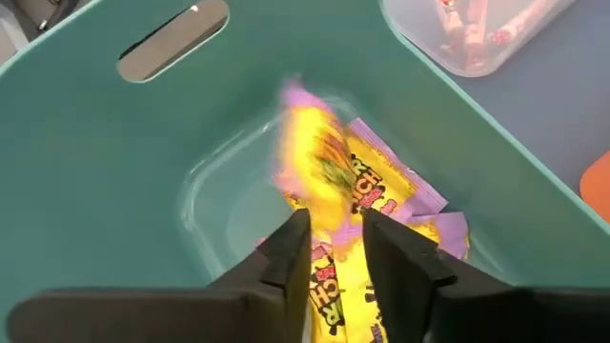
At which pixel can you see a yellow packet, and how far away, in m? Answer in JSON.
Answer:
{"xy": [319, 156], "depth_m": 0.164}

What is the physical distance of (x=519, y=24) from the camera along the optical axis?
20.7 cm

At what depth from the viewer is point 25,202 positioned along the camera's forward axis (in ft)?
0.39

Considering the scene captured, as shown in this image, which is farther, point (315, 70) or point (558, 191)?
point (315, 70)

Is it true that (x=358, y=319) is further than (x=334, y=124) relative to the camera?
No

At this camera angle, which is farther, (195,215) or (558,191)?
(195,215)

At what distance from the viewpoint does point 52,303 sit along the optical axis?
3.4 centimetres

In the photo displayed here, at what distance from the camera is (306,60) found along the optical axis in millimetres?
197

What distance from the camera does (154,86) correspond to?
0.16m

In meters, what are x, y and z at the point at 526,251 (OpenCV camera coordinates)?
(0.112, 0.039, 0.156)

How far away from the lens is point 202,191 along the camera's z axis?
21.4 centimetres

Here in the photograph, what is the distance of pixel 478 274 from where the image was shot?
0.06 metres

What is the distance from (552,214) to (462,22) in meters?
0.15

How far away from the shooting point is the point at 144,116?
16.2 cm

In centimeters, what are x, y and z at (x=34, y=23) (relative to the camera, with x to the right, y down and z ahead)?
(-142.0, -78.7, 159.6)

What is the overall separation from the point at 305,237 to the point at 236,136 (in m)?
0.15

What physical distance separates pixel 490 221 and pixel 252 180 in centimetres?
14.8
